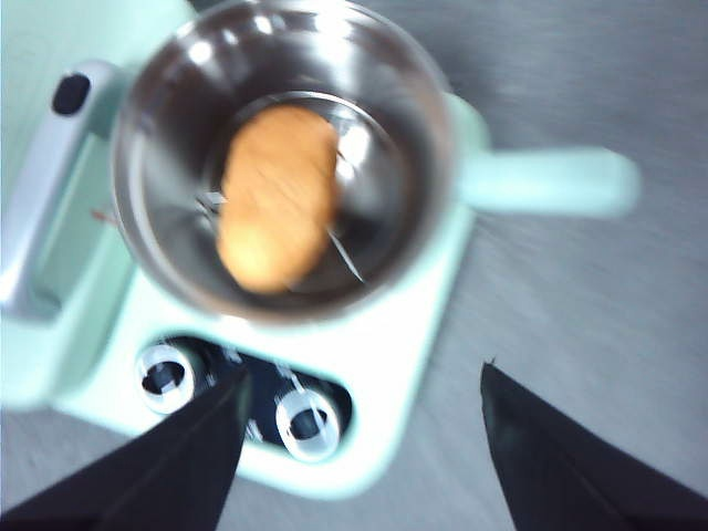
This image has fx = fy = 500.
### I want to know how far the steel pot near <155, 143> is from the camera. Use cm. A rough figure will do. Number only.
22

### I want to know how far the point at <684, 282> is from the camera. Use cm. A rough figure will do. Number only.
35

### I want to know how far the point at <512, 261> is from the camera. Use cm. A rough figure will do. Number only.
35

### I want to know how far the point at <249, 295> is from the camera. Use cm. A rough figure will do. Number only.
23

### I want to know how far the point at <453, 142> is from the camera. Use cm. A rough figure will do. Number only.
21

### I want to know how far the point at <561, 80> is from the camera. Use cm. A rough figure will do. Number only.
36

